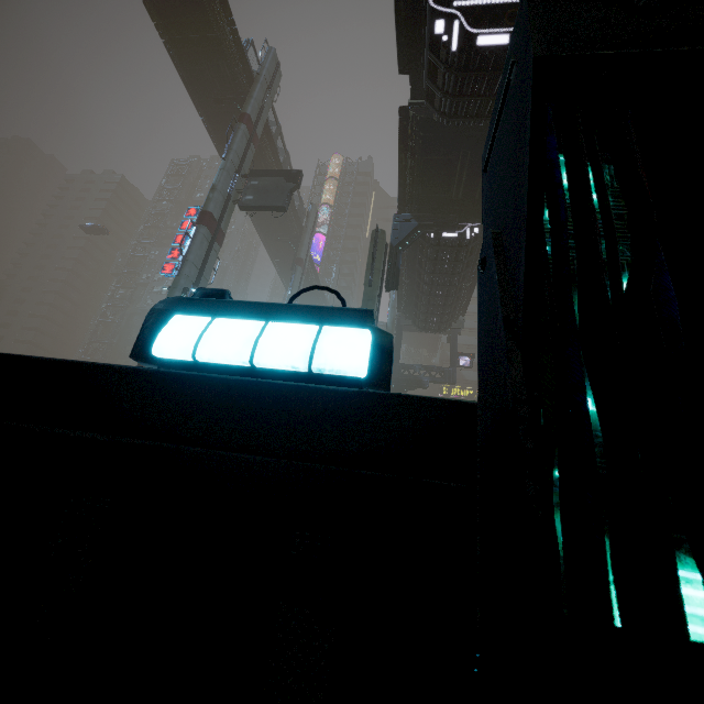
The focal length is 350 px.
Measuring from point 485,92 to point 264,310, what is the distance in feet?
45.5

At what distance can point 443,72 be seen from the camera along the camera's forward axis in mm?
11055

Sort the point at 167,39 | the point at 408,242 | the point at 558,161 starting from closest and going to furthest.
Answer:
the point at 558,161
the point at 408,242
the point at 167,39

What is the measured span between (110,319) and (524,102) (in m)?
84.8

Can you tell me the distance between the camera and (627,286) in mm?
987

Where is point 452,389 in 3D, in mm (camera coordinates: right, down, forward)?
(15208, 5734, 53188)

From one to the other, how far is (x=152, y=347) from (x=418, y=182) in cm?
1909

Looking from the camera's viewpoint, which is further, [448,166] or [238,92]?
[238,92]

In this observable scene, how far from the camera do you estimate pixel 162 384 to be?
1.70 m

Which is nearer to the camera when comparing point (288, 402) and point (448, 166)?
point (288, 402)

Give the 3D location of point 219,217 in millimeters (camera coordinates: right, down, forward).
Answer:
(-8261, -8398, 21938)

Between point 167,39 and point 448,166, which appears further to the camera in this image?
point 167,39

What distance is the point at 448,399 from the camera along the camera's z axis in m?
1.52

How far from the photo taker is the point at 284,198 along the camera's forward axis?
22.6 m

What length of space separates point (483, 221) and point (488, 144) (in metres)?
0.28

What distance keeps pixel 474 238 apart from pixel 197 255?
15907 mm

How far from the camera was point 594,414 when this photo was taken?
102 centimetres

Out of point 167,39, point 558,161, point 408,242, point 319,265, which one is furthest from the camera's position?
point 319,265

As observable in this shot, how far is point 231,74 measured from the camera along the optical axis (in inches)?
1024

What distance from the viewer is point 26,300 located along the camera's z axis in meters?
76.6

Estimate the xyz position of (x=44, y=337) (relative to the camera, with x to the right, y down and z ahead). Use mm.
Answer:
(-65071, -3143, 74500)

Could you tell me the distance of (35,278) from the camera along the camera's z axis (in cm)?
7906

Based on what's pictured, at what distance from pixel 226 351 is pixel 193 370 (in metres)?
0.21
